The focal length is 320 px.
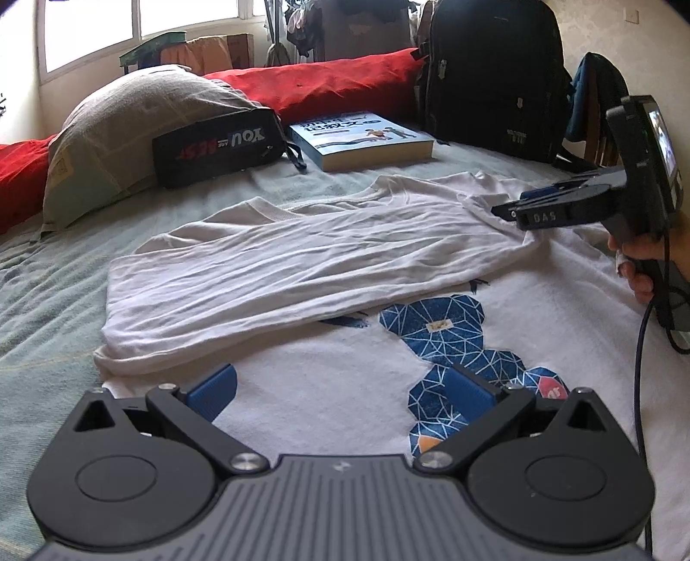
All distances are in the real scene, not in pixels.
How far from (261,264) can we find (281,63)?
1834 millimetres

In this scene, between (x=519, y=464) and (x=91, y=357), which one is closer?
(x=519, y=464)

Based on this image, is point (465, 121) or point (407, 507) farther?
point (465, 121)

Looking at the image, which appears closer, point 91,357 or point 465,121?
point 91,357

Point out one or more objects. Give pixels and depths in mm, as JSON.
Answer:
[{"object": "blue book", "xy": [358, 138], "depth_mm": 470}, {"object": "grey pillow", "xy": [130, 117], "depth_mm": 391}, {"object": "black backpack", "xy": [492, 69], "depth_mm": 481}, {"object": "white T-shirt", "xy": [302, 242], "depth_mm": 262}, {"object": "black pouch", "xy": [216, 147], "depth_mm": 423}]

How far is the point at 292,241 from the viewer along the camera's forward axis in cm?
26.2

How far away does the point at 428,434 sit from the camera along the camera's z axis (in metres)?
0.136

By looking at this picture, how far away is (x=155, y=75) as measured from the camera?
1.542 feet

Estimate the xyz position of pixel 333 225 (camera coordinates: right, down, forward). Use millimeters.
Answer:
(-8, -58, 281)

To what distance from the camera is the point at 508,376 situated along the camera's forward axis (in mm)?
158

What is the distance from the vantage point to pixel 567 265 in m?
0.229

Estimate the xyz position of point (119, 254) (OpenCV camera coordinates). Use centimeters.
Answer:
(-23.4, -3.9, 28.0)

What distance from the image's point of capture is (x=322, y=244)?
25.8 centimetres

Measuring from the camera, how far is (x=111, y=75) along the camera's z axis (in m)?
1.341

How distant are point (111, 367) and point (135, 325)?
3.4 centimetres

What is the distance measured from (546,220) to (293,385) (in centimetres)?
20.6

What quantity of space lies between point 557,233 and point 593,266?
5.3cm

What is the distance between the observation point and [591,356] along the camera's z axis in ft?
0.528
